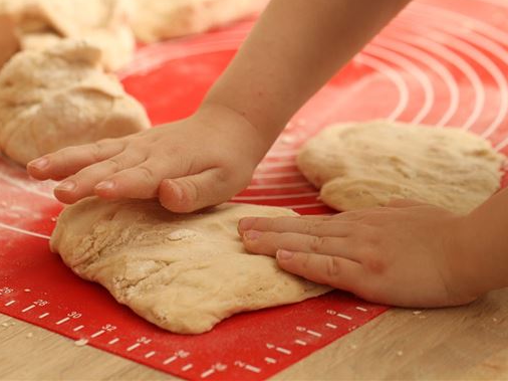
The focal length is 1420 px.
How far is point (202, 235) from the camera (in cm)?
64.9
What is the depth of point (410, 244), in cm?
61.6
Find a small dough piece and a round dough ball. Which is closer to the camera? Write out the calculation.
Small dough piece: at (175, 261), depth ≈ 62.6 cm
Round dough ball: at (400, 165), depth ≈ 74.9 cm
Comparison: 62.6 < 74.9
Answer: small dough piece
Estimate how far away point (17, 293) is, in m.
0.64
